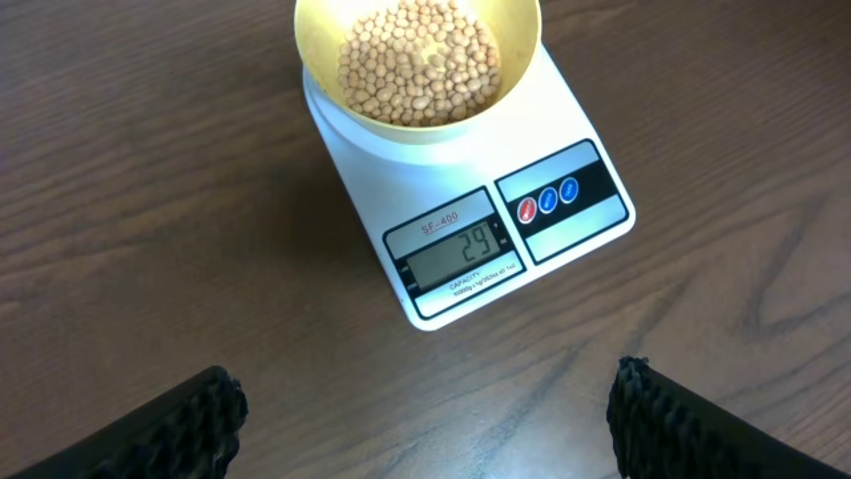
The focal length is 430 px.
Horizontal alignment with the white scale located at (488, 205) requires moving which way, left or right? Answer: right
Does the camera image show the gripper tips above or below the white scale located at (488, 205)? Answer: below
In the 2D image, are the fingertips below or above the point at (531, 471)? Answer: above
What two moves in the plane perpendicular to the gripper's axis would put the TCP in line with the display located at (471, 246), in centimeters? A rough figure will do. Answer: 2 centimeters right; 4 centimeters down
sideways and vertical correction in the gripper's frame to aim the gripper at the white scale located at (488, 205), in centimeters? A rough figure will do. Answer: 4 centimeters right; 2 centimeters down
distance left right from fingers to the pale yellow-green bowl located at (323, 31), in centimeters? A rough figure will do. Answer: 6 centimeters left
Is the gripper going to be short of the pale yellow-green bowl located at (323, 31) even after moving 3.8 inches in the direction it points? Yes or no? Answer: yes
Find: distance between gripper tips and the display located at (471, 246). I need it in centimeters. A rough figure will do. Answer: ~16 centimeters
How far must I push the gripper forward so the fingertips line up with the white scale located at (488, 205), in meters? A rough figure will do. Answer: ~0.17 meters
